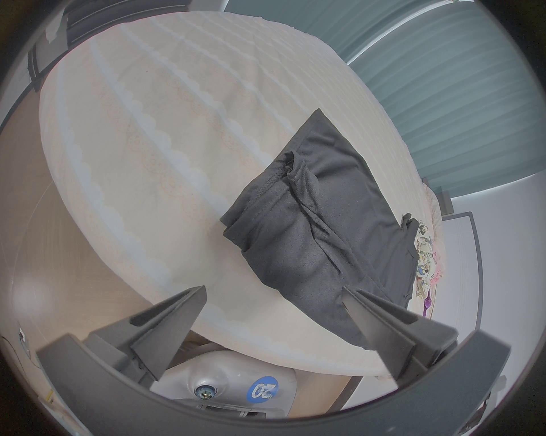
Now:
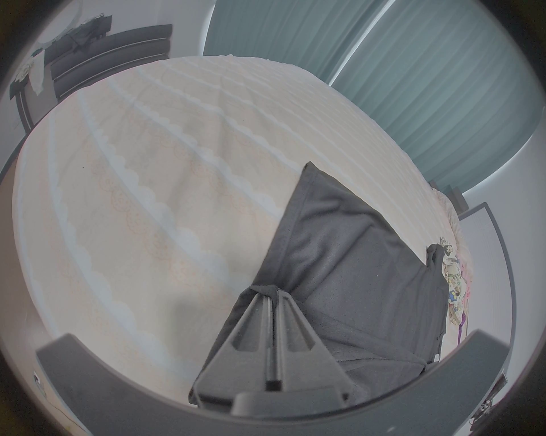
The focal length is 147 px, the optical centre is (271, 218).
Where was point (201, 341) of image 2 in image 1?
[235, 185]
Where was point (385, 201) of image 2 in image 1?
[372, 161]
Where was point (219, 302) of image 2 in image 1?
[251, 164]
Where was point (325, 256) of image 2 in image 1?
[320, 165]
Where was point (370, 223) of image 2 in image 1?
[356, 164]
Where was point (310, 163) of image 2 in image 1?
[318, 109]
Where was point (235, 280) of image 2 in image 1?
[263, 155]
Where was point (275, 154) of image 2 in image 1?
[293, 98]
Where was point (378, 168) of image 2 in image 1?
[372, 139]
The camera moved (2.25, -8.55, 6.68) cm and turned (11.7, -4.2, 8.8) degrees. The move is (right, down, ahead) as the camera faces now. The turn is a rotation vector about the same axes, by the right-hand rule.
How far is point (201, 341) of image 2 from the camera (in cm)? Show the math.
In image 1: (235, 185)
Lens distortion: too large to triangulate
Depth ≈ 8.0 cm
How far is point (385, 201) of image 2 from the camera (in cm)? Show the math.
In image 1: (372, 161)
Lens distortion: too large to triangulate
Depth ≈ 27.1 cm
